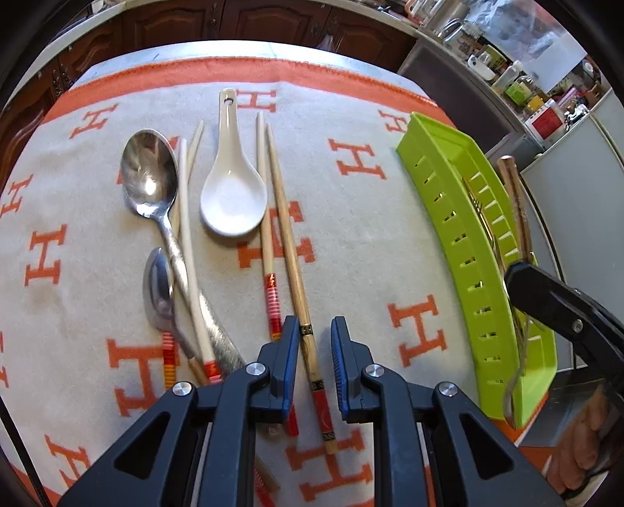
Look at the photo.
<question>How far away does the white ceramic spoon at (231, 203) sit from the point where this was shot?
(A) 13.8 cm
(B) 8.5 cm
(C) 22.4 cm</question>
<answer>A</answer>
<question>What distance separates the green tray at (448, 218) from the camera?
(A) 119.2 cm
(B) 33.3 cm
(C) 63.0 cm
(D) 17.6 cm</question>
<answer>D</answer>
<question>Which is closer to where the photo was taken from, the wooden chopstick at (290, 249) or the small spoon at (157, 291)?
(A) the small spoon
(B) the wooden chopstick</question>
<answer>A</answer>
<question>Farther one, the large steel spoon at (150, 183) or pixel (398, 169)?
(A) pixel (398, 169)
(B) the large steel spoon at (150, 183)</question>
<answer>A</answer>
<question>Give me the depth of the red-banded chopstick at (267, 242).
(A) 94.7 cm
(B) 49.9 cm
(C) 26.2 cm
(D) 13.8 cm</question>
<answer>D</answer>
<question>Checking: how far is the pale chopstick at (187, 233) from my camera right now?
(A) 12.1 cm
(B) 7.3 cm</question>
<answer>A</answer>
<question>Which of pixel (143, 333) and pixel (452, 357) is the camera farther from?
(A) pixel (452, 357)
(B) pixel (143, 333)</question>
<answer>A</answer>
